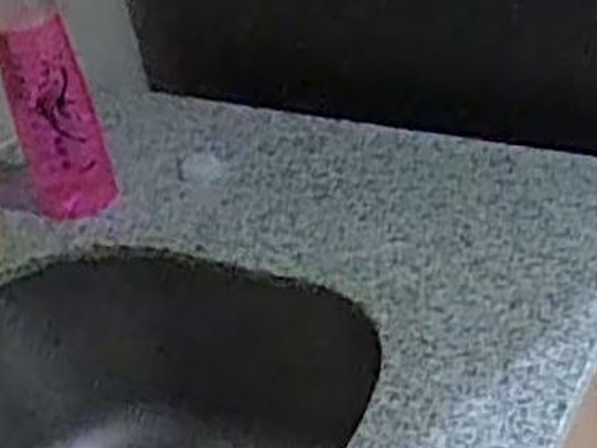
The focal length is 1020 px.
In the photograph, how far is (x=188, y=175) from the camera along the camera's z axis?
0.89 metres

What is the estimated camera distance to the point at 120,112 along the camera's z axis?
98.9 centimetres

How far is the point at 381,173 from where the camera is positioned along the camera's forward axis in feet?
2.78

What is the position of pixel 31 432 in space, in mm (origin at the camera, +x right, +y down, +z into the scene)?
(-221, 173, 861)

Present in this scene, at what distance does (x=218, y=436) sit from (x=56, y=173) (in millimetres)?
251

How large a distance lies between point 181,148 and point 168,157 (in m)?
0.02

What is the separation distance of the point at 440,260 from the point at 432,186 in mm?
99

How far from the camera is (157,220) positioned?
2.714ft

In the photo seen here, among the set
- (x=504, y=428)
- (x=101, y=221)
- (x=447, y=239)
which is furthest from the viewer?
(x=101, y=221)

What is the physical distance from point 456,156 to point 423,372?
27.6cm

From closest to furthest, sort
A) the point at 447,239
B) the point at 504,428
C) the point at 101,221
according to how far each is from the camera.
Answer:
the point at 504,428
the point at 447,239
the point at 101,221

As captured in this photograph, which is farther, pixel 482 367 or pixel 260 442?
pixel 260 442

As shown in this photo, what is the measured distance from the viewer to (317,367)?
0.76 metres

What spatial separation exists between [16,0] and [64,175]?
5.57 inches

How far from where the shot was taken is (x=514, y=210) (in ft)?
2.52

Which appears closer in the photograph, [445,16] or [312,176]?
[445,16]

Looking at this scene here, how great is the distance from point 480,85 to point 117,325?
349 mm

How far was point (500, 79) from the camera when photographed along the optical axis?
715mm

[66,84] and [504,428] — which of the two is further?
[66,84]

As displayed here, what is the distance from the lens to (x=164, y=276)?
0.80m

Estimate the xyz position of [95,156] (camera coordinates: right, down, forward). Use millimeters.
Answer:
(-165, -55, 843)

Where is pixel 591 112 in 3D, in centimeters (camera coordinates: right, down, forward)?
(23.0, -8.7, 78.4)

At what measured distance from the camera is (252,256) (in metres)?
0.77
